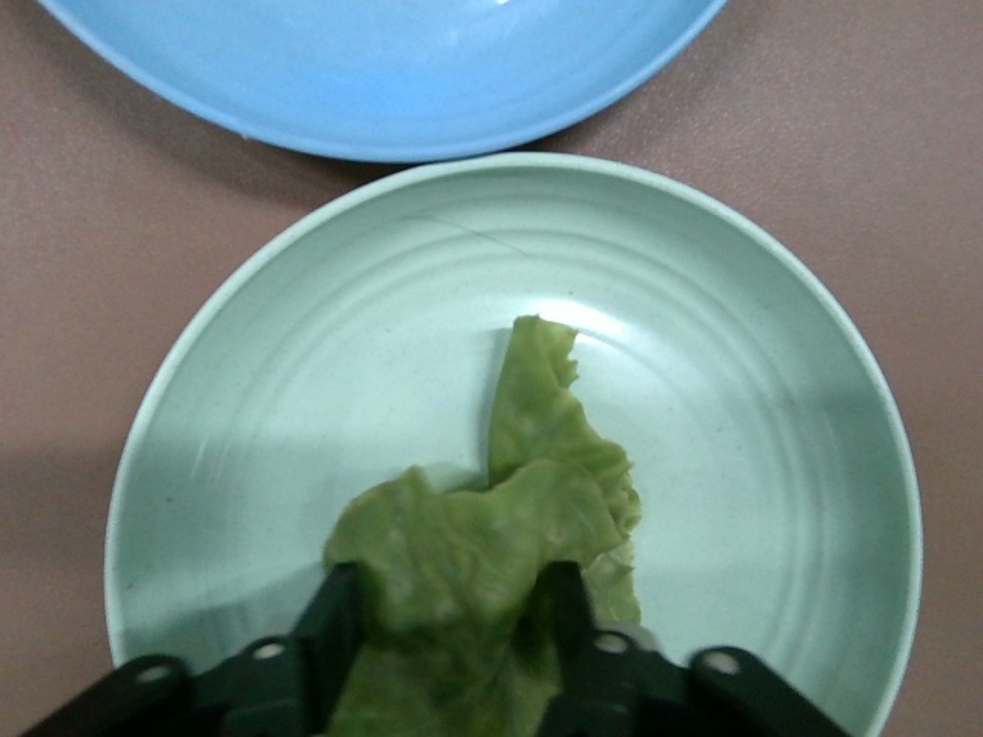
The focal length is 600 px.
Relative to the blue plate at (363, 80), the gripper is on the right.
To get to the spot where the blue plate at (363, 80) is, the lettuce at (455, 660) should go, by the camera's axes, 2.3 centimeters to the left, 14.0 centimeters up and 0.5 centimeters forward.
